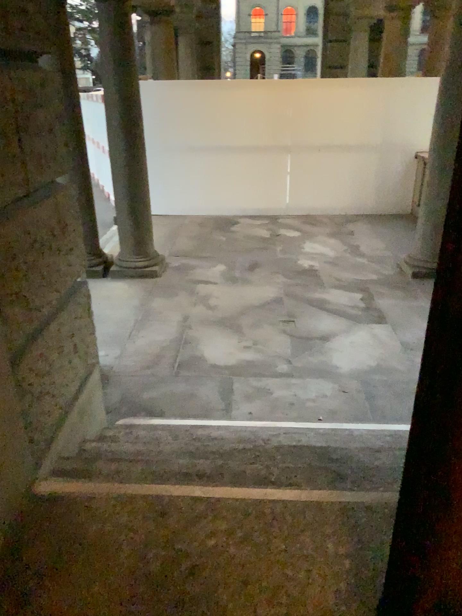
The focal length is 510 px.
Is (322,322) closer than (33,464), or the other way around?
(33,464)

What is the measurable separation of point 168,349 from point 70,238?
7.23 feet

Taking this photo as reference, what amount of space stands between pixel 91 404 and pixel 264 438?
1.00 metres

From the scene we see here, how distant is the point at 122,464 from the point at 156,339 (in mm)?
2429

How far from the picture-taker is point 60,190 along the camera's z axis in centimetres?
234

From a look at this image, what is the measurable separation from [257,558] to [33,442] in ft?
3.24

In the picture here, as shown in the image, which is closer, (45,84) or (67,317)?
(45,84)

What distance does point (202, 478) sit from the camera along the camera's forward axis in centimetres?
212

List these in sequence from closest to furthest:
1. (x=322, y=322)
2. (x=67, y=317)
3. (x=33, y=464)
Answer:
(x=33, y=464), (x=67, y=317), (x=322, y=322)

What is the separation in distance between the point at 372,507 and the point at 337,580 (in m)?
0.34

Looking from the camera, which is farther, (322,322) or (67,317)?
(322,322)

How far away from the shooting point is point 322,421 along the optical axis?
3.46 metres

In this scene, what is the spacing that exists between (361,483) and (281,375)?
2.02 m

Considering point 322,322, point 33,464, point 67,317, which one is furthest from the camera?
point 322,322

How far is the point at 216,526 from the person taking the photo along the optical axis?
1.77m

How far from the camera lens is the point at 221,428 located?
124 inches

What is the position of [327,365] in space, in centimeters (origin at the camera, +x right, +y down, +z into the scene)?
(80, 53, 422)

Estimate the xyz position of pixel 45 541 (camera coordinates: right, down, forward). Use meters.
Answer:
(-0.62, 0.80, 1.71)

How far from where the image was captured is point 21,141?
193 cm

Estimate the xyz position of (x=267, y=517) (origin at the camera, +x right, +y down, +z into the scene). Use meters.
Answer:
(0.13, 0.77, 1.81)

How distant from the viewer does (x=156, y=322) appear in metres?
4.97

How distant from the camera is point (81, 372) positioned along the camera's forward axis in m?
2.62

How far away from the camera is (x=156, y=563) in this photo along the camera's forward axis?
5.34 feet
